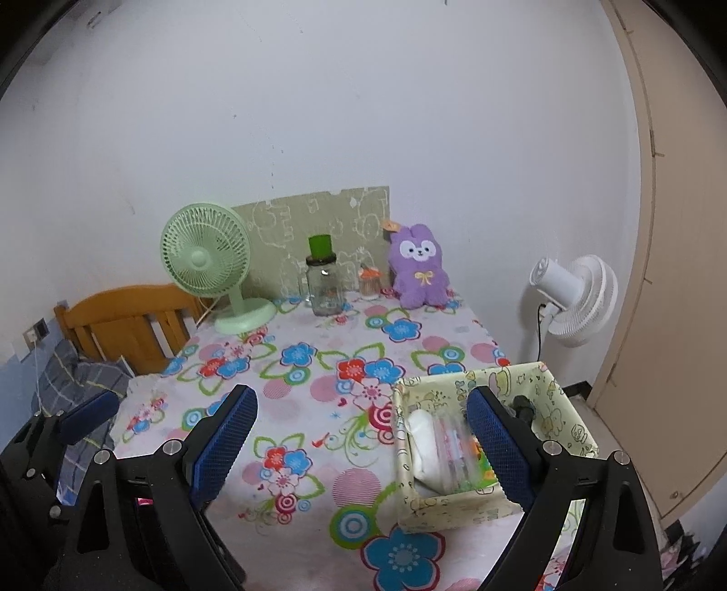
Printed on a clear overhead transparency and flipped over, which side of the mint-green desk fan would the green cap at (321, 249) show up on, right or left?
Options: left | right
left

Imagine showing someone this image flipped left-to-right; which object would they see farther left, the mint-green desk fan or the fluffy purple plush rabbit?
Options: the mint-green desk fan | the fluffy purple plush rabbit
the fluffy purple plush rabbit

